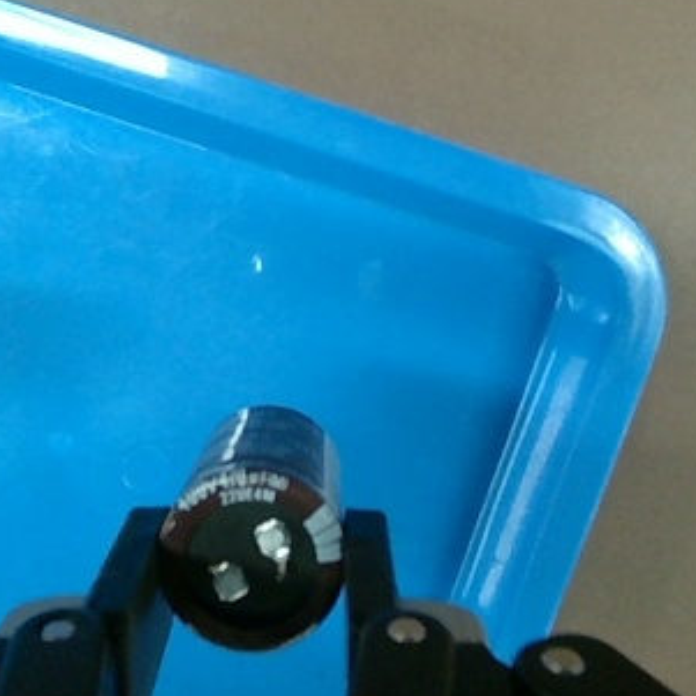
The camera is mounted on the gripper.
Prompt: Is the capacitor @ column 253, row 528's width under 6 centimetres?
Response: yes

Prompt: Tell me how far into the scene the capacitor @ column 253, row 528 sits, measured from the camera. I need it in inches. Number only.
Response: 5.5

